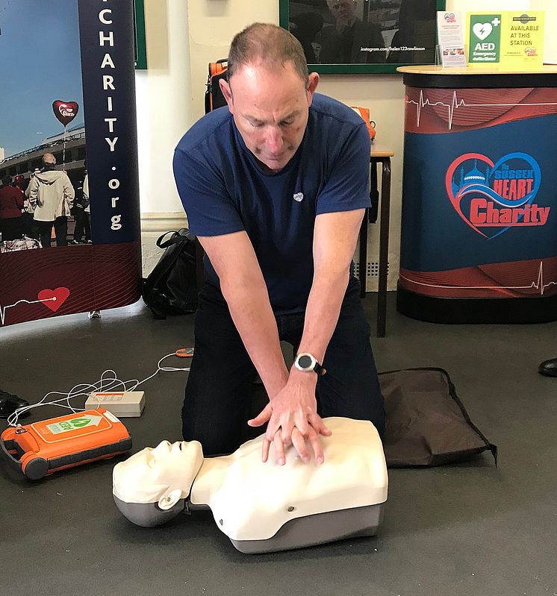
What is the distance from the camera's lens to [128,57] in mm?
2865

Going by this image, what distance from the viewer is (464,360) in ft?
8.98

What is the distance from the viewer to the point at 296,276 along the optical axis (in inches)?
79.4

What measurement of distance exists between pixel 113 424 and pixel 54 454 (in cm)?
18

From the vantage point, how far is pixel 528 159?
2971 mm

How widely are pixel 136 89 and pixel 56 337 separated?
43.0 inches

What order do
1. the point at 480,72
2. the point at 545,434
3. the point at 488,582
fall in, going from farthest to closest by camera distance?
the point at 480,72, the point at 545,434, the point at 488,582

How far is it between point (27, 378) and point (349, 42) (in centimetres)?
179

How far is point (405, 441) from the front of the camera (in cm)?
210

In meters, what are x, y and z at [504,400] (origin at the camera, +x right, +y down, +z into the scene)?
(0.68, 0.31, 2.41)

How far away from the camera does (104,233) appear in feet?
9.82

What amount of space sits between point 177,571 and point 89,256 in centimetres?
162

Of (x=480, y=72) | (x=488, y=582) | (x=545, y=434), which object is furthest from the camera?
(x=480, y=72)

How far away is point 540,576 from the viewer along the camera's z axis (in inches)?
62.6

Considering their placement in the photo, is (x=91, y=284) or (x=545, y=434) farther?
(x=91, y=284)

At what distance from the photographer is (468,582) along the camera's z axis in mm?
1573

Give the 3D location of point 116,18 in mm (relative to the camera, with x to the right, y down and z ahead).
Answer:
(-562, -973, 2795)

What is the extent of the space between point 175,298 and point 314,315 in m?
1.54

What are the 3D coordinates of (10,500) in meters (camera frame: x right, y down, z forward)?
(-0.64, 0.48, 1.90)

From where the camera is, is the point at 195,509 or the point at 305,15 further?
the point at 305,15

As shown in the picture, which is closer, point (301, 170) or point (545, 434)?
point (301, 170)

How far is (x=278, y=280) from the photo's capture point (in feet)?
6.63

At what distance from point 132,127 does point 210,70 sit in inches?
14.0
